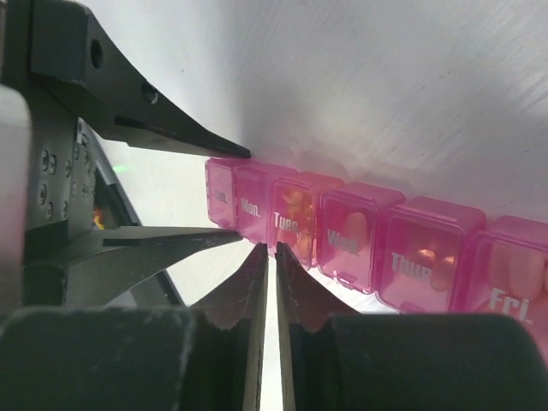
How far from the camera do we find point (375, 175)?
13.8cm

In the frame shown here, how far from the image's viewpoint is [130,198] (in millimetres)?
385

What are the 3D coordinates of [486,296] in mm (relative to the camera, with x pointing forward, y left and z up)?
(99, -63, -26)

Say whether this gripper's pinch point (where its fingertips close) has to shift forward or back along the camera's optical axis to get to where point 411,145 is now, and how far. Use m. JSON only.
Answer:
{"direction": "back", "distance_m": 0.026}

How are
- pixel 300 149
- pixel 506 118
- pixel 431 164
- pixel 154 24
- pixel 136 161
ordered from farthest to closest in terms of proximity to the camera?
pixel 136 161
pixel 154 24
pixel 300 149
pixel 431 164
pixel 506 118

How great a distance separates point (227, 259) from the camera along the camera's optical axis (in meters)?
0.254

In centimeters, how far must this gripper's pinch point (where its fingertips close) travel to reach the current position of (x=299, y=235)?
1.4

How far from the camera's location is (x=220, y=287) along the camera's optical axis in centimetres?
9.3

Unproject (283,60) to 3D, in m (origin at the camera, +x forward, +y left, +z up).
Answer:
(0.157, -0.004, 0.071)

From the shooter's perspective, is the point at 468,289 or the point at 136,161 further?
the point at 136,161

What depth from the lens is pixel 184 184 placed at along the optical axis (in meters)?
0.272

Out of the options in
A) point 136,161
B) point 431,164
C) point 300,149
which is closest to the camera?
point 431,164

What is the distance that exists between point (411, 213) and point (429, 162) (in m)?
0.023

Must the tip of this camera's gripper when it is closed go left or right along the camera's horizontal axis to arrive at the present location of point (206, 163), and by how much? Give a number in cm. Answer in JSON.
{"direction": "left", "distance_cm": 3.8}

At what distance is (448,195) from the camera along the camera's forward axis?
0.118 meters

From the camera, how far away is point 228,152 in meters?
0.177

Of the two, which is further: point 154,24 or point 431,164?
point 154,24

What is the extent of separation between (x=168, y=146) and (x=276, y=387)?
0.198 m

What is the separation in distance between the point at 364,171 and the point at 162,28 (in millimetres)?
181

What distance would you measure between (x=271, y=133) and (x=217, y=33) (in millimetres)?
67

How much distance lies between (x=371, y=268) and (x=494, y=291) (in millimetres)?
40

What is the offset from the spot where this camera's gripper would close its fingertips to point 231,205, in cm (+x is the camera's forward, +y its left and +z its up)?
(3.6, 2.3, 2.0)

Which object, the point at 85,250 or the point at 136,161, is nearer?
the point at 85,250

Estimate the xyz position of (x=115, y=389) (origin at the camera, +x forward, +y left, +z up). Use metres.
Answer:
(0.029, 0.014, -0.016)

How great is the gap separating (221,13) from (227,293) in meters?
0.158

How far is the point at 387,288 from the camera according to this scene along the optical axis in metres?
0.124

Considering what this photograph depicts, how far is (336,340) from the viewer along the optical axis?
0.104 feet
